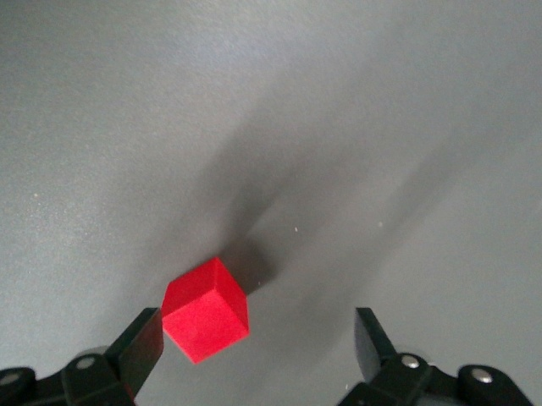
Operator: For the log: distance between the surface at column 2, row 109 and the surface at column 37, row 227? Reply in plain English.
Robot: Around 6.3cm.
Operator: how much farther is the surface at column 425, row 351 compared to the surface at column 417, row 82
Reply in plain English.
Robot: 6.0cm, approximately.
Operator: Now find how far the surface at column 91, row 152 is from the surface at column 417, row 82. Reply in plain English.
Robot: Just about 17.8cm.
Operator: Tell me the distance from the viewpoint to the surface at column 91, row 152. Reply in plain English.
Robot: I'd say 17.0cm.
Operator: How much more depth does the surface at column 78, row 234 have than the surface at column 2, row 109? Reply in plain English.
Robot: By about 2.4cm.
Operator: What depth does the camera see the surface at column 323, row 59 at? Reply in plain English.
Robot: 16.9cm.
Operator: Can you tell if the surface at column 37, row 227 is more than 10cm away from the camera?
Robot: yes
